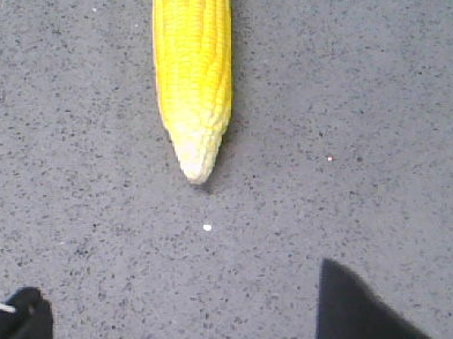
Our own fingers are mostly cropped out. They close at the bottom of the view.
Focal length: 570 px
How far is the corn from the fingertips, broken down into sideways, up-down and forward-back?
right by 0.4 cm, up by 2.4 cm and forward by 23.0 cm
